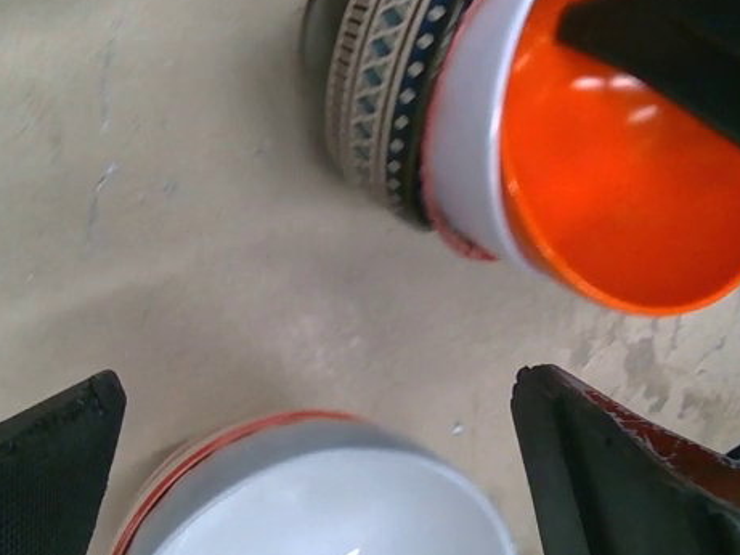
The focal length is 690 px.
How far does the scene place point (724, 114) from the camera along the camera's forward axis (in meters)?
0.200

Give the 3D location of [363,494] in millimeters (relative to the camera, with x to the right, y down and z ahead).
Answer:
(-2, 58, 184)

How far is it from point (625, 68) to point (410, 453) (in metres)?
0.136

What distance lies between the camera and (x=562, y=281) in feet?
0.618

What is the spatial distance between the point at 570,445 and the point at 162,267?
16.6 centimetres

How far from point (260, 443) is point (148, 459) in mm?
79

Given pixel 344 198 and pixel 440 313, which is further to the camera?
pixel 440 313

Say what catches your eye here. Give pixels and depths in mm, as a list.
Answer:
- white bowl (318,547): 186 mm

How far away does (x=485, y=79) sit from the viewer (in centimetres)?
17.4

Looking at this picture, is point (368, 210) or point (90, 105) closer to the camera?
point (90, 105)

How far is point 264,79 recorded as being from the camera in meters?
0.250

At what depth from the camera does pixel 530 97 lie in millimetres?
233

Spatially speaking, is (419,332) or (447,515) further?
(419,332)

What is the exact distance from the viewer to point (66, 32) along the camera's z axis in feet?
0.709

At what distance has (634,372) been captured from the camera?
37.1cm

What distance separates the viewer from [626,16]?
205 millimetres

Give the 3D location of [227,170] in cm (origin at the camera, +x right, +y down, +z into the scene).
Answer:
(-5.1, -3.8, 24.7)

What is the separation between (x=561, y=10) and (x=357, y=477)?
156 mm
